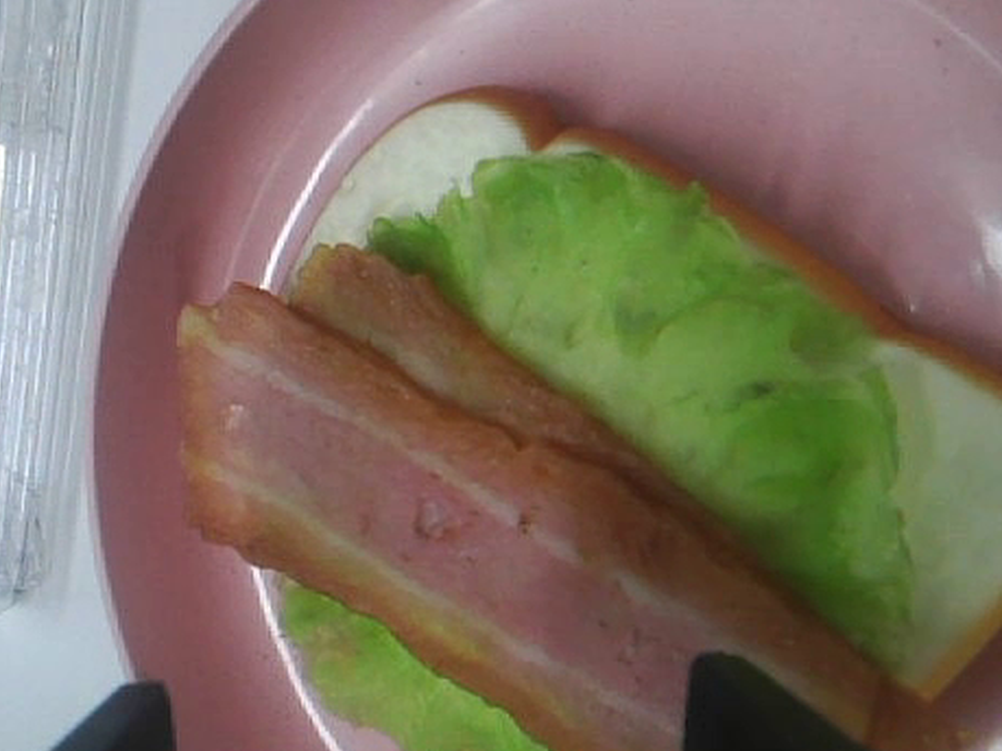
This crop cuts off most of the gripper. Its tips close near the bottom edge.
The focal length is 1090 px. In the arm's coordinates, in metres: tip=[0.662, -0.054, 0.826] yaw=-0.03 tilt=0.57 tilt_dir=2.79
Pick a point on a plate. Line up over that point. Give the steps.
Plate: at (911, 123)
Spot straight below the gripper: (592, 607)
Offset right in the picture ≈ 0.036 m
Offset up in the picture ≈ 0.072 m
Picture right, in the arm's axes = (cos(yaw), sin(yaw)) = (cos(-0.03), sin(-0.03)) = (1.000, -0.030)
Picture up, in the arm's axes = (-sin(yaw), cos(yaw)) = (0.030, 1.000)
Move = offset right · picture right + offset up · picture up = 0.036 · (1.000, -0.030) + 0.072 · (0.030, 1.000) = (0.038, 0.071) m
New position = tip + move = (0.662, -0.054) + (0.038, 0.071) = (0.700, 0.017) m
Distance to move = √(0.038² + 0.071²) = 0.081 m
Already lined up (within 0.02 m)? 0.081 ≥ 0.02, so no
